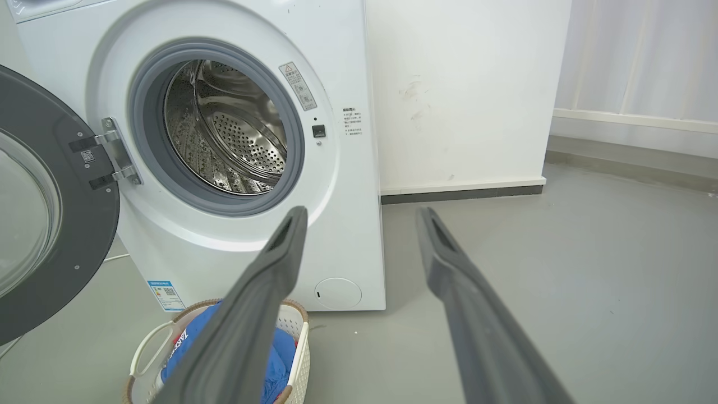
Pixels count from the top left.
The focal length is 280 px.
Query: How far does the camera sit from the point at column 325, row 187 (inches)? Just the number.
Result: 21.5
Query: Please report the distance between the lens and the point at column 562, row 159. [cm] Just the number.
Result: 135.7
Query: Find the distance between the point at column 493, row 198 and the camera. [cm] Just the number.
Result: 115.5
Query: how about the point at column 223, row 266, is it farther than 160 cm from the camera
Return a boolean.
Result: False
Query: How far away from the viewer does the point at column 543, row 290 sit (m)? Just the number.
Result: 0.710
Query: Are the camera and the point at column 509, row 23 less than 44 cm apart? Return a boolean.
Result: False
